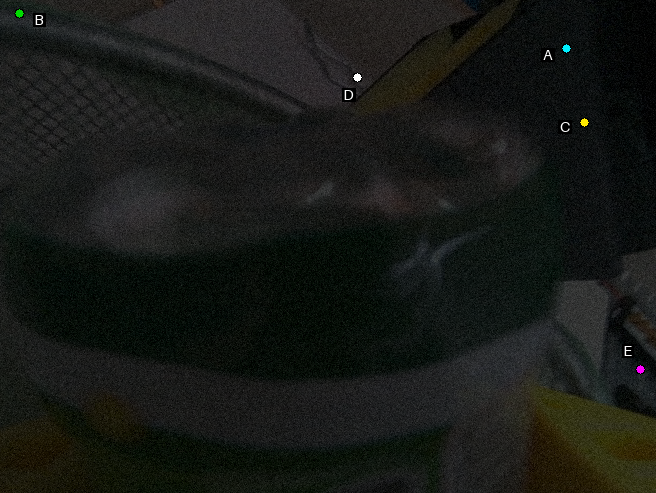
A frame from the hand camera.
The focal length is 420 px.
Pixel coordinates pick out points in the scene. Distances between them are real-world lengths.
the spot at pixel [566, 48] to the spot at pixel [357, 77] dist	54.0 centimeters.
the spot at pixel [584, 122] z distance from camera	7.2 centimeters.
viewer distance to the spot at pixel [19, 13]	7.7 centimeters.
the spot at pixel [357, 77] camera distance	57.4 centimeters.
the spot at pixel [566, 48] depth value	7.1 centimeters.
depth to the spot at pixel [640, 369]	58.3 centimeters.
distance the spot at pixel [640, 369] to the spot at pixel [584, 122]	67.4 centimeters.
